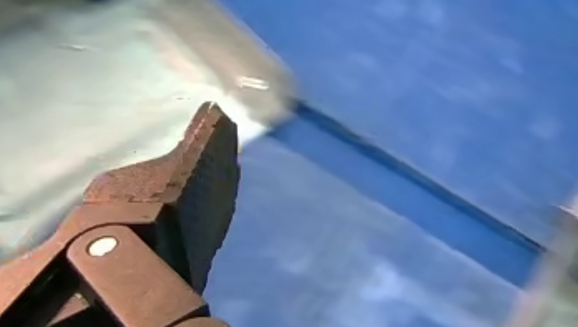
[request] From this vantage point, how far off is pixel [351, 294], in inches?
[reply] I'd say 9.4 inches.
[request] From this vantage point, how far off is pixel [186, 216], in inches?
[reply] I'd say 4.9 inches.
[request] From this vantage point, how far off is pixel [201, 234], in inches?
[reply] I'd say 5.2 inches.
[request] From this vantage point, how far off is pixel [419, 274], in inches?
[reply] I'd say 9.7 inches.
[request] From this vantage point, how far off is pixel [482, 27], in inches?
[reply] I'd say 12.3 inches.
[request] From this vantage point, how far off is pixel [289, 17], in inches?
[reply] I'd say 11.9 inches.
